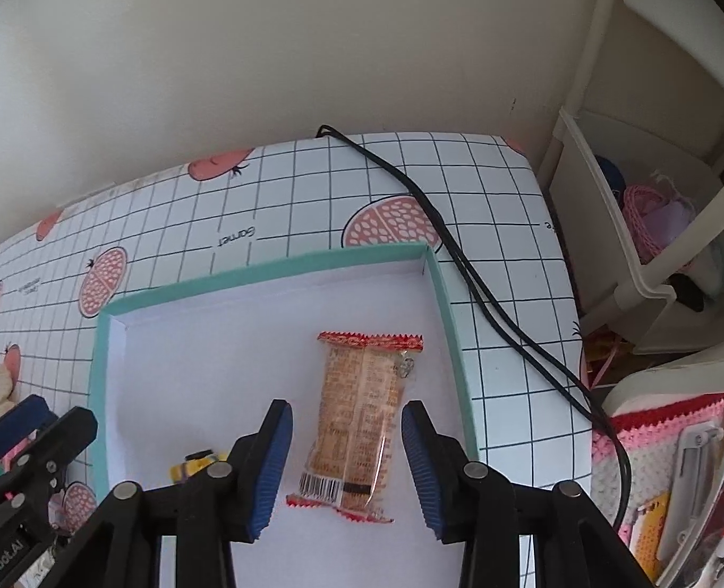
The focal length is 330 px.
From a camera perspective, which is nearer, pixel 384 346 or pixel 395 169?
pixel 384 346

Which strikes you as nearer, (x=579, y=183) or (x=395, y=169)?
(x=395, y=169)

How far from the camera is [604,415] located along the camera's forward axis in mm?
147

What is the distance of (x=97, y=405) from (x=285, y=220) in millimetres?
189

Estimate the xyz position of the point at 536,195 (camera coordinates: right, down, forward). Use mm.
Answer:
(138, -80, 225)

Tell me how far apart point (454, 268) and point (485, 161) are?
10.9cm

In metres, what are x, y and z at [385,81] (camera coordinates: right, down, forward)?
(0.026, -0.215, 0.279)

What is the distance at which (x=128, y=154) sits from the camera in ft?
1.055

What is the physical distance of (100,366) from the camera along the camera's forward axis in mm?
167

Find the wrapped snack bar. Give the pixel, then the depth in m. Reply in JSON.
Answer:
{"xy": [362, 426], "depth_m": 0.143}

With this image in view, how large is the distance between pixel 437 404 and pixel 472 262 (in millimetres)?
94

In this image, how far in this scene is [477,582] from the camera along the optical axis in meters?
0.037

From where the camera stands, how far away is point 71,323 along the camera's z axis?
0.214 metres

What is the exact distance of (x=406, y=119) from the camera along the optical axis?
31.9 centimetres

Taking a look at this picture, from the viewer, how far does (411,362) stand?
0.553 ft

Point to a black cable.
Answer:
[471,278]

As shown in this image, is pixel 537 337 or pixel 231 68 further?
pixel 231 68

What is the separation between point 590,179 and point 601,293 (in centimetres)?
10.6

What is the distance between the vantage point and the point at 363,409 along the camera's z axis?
147 mm

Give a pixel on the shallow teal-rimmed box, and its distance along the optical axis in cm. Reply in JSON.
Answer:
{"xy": [450, 315], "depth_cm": 16.2}
